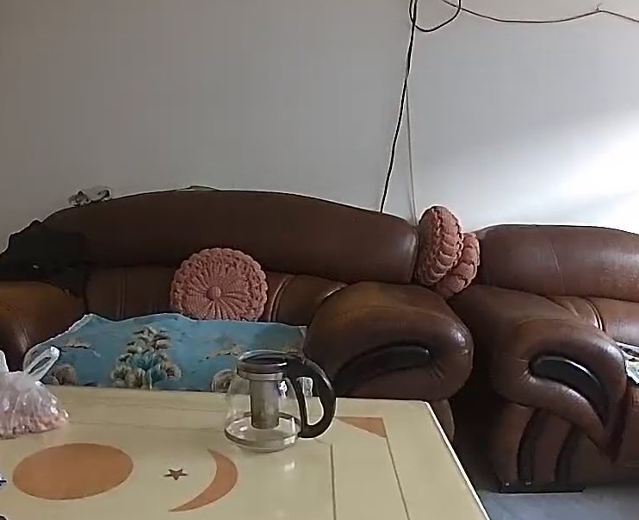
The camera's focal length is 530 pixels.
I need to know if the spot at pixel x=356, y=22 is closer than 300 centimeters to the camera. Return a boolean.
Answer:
True
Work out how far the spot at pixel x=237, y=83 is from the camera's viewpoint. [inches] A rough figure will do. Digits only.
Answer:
94
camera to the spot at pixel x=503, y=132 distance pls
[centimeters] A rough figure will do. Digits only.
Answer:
235
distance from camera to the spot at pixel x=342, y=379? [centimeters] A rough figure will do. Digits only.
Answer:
150
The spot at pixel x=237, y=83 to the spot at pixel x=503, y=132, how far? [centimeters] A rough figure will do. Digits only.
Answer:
124
